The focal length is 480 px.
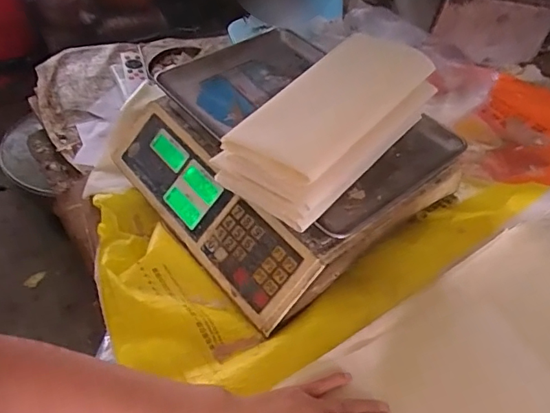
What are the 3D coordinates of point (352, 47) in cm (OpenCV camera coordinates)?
(9.0, -18.4, 55.4)

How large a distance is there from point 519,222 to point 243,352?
0.380 metres

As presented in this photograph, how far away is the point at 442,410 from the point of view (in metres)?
0.448

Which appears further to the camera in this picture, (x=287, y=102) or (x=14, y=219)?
(x=14, y=219)

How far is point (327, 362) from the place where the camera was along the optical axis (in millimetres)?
461

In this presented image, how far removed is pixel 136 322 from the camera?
0.488 m

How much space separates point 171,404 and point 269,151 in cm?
23.1

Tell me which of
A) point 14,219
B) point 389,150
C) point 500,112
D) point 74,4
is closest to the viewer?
point 389,150

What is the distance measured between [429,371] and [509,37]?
0.689 meters

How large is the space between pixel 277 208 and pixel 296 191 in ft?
0.120

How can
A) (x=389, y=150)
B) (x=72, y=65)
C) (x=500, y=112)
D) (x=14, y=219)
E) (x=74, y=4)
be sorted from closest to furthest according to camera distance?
(x=389, y=150)
(x=500, y=112)
(x=72, y=65)
(x=14, y=219)
(x=74, y=4)

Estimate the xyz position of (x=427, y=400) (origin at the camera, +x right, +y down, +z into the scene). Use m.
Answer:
(0.144, 0.183, 0.453)

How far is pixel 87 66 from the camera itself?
896 millimetres

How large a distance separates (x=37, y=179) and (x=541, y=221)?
944mm

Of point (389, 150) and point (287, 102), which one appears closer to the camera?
point (287, 102)

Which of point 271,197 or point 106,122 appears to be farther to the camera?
point 106,122

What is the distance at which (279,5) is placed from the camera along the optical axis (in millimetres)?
891

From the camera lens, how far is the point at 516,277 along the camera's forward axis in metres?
0.542

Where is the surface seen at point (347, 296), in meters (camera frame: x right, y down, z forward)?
(0.079, 0.098, 0.519)

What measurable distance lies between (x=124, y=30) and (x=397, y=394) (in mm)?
1547

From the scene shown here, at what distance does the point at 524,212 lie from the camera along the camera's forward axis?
0.611 m

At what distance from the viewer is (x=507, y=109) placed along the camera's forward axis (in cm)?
79.8

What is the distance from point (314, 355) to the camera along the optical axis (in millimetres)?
462
